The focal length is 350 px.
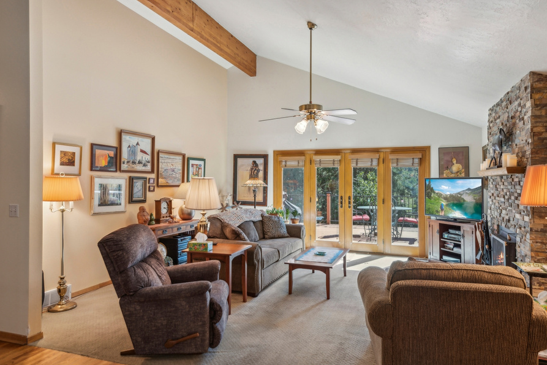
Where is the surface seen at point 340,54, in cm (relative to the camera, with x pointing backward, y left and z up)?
(-474, -91, 173)

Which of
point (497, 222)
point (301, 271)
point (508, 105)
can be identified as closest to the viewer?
point (508, 105)

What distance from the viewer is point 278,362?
8.84 ft

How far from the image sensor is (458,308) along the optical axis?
2025 mm

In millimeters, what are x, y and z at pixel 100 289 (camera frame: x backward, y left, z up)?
(-4536, 2196, -1363)

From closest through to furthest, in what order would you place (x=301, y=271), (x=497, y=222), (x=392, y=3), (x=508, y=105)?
(x=392, y=3) → (x=508, y=105) → (x=497, y=222) → (x=301, y=271)

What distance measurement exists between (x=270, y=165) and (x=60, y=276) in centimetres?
423

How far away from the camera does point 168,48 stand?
5.78 metres

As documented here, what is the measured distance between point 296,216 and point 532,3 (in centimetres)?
531

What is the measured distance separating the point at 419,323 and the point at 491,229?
10.8 ft

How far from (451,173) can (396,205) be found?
1083 mm

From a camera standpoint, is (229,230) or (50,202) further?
(229,230)

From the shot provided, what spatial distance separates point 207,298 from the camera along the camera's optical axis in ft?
8.94

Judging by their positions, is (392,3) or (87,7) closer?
(392,3)

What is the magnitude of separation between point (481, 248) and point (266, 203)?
3.84 meters

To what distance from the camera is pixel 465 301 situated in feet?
6.60

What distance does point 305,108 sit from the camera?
13.1 feet

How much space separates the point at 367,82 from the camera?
227 inches

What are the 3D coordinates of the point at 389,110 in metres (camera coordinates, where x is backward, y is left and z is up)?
(-6.39, -2.12, 1.31)

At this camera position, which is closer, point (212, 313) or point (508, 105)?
point (212, 313)

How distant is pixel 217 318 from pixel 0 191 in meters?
2.21

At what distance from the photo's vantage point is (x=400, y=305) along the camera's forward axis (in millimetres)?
2094

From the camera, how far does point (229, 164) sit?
747 cm
